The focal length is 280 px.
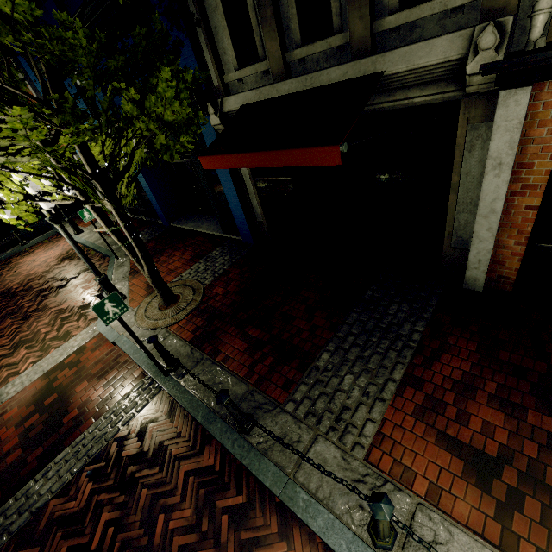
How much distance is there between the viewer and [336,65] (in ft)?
14.2

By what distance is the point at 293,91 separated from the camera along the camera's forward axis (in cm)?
487

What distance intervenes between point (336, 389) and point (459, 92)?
4.41m

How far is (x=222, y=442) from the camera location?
3.91 m

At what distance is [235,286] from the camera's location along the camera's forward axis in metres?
6.88

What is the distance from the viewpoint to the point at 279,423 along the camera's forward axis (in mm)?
3930

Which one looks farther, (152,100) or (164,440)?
(164,440)

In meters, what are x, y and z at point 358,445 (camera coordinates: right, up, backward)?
(1.03, -2.13, -3.46)

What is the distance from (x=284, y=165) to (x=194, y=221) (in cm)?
767

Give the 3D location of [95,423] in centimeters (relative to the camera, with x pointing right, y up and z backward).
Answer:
(-318, -261, -486)

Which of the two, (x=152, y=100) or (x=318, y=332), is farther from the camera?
(x=318, y=332)

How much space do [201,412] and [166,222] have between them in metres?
8.90

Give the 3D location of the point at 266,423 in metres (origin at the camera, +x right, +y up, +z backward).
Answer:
(-0.13, -2.12, -3.98)

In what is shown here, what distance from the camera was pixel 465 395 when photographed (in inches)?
143

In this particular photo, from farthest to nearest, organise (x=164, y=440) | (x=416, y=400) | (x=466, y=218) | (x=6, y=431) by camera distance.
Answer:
(x=6, y=431) > (x=466, y=218) > (x=164, y=440) > (x=416, y=400)

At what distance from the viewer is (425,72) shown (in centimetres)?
365

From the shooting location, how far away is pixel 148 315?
6.80 meters

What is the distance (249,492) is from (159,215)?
1053cm

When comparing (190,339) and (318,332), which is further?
(190,339)

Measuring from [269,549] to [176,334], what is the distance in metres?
4.07

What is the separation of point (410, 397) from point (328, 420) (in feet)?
3.83

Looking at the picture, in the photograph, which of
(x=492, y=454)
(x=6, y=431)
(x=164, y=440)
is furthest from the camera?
(x=6, y=431)

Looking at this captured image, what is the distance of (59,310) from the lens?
8469 mm
